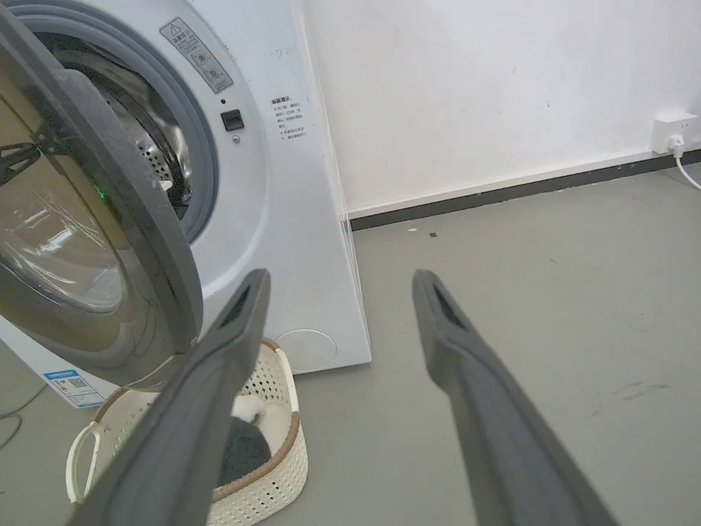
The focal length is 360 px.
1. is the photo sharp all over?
not quite, the gripper fingers up close look blurry while the rest is fairly clear.
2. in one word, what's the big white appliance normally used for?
laundry
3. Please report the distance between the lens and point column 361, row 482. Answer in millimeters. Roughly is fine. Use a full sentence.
As far as I can tell, point column 361, row 482 is 523 mm from the camera.
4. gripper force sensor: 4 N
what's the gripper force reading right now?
4 newtons
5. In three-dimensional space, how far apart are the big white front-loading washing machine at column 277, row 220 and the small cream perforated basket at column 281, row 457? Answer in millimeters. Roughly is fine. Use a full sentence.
A string stretched from the big white front-loading washing machine at column 277, row 220 to the small cream perforated basket at column 281, row 457 would measure 294 mm.
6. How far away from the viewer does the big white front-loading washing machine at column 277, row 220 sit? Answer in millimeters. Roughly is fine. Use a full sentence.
Seen from the camera, the big white front-loading washing machine at column 277, row 220 lies at a depth of 475 mm.
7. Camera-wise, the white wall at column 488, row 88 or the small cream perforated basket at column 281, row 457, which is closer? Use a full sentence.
Between the white wall at column 488, row 88 and the small cream perforated basket at column 281, row 457, the one more in the foreground is the small cream perforated basket.
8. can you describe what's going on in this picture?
a white front-loading washing machine stands against a white wall with its round door open. a cream basket with some cloth items in it sits on the grey floor below, and two grey gripper fingers reach in from the bottom. there's also a wall socket with a white plug over on the right.
